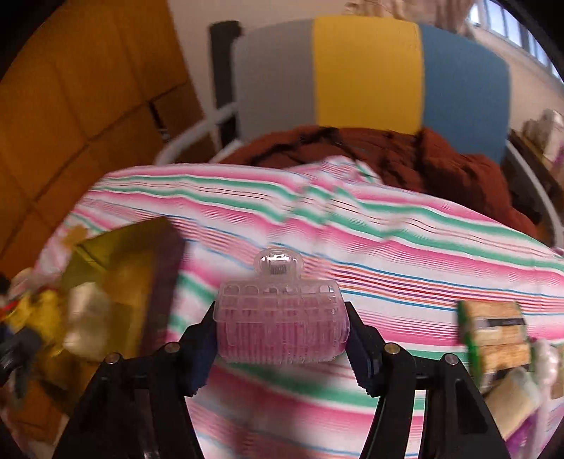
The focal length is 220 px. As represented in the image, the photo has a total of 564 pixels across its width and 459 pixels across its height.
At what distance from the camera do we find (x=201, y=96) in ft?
3.596

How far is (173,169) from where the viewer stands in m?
0.442

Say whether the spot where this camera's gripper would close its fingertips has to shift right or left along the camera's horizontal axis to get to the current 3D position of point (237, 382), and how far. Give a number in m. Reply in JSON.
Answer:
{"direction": "left", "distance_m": 0.040}

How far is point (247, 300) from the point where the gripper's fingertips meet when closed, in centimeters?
3.7

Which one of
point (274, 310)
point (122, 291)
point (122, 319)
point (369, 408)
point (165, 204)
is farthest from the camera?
point (165, 204)

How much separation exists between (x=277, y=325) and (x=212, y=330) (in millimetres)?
28

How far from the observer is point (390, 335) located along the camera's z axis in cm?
16.9

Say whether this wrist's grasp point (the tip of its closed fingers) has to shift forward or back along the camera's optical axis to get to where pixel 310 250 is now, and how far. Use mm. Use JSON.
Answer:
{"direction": "forward", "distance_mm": 106}

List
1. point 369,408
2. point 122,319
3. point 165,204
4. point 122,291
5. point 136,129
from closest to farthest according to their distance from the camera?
point 369,408 < point 122,319 < point 122,291 < point 165,204 < point 136,129

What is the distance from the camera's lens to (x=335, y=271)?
0.704ft

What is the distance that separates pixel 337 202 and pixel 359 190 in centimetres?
5.3

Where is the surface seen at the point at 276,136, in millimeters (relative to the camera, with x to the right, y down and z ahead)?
(-14, -310, 553)

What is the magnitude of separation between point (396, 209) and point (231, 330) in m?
0.252

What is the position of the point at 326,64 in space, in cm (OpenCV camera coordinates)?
(15.5, -62.9, 53.5)

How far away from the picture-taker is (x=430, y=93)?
0.440 meters

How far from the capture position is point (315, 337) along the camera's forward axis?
9.2cm

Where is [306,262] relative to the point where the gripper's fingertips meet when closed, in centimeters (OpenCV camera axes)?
(2.5, -2.1, 9.7)

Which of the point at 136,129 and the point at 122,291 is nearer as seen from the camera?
the point at 122,291

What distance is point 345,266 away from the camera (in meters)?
0.217

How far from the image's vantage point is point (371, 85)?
1.715 ft

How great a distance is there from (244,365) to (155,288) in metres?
0.114

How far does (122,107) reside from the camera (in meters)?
0.682

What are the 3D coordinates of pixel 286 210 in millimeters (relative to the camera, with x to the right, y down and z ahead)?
(7, -48, 286)

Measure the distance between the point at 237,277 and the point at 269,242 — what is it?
5.6 cm

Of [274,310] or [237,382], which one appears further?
[237,382]

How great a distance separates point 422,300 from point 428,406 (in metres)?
0.159

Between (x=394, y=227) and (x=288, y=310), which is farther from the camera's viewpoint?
(x=394, y=227)
